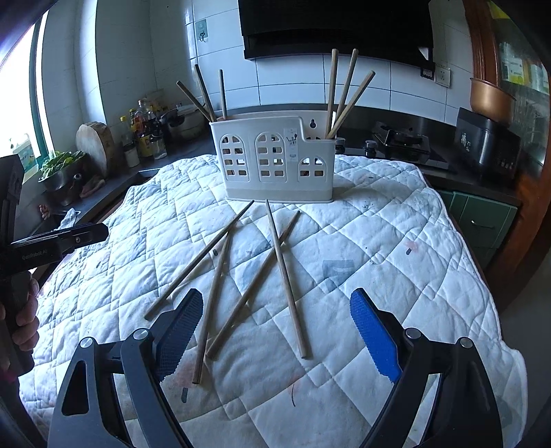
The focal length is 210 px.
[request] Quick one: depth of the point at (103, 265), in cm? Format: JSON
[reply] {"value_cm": 26}
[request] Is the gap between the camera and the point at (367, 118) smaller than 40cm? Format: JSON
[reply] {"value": false}
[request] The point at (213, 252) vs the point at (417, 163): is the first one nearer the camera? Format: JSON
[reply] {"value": true}
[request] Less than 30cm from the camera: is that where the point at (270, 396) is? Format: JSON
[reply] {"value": true}
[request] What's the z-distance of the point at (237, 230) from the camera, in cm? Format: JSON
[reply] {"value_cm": 30}
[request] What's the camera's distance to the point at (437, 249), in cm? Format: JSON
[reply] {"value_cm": 23}
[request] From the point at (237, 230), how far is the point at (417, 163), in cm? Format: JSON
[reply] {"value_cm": 59}
